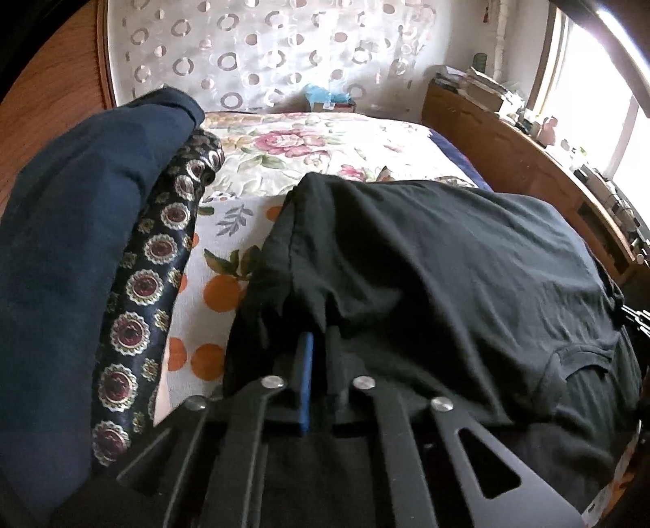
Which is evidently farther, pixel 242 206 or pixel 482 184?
pixel 482 184

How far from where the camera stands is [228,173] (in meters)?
0.638

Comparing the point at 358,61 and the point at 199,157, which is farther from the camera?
the point at 358,61

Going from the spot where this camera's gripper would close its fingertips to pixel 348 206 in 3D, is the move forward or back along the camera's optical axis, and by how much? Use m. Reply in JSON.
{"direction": "forward", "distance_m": 0.040}

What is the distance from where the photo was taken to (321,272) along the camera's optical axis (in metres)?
0.134

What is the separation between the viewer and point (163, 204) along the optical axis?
0.100 metres

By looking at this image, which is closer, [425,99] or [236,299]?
[236,299]

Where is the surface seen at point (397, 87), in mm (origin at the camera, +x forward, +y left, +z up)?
(1423, -605, 1410)

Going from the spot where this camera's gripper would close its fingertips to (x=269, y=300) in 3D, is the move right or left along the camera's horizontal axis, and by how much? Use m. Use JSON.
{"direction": "left", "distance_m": 0.022}

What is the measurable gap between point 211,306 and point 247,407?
0.256ft

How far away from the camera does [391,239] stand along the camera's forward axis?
14.8cm

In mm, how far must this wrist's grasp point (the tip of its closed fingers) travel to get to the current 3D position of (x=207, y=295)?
66

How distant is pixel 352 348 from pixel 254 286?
5.8 cm

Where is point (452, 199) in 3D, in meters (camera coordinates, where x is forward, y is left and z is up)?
(0.209, -0.131, 0.073)

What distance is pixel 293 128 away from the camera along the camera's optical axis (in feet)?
2.873

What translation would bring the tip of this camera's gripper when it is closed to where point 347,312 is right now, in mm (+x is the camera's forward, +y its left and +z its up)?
(-10, -15, 17)

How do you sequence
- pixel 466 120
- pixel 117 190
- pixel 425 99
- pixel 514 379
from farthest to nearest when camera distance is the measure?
1. pixel 425 99
2. pixel 466 120
3. pixel 514 379
4. pixel 117 190

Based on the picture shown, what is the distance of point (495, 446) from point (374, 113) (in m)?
2.045

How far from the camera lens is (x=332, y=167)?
0.699 metres

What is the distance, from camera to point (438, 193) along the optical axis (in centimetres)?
21.1

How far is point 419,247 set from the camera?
154 mm

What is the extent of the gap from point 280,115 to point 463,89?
1.316m

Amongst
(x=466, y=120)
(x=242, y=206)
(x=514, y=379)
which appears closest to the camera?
(x=514, y=379)

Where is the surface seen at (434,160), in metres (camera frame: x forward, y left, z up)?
(0.852, -0.469, 0.459)

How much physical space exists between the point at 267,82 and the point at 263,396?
184.0 centimetres

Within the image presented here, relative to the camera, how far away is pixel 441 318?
0.122m

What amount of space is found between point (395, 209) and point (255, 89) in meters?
1.730
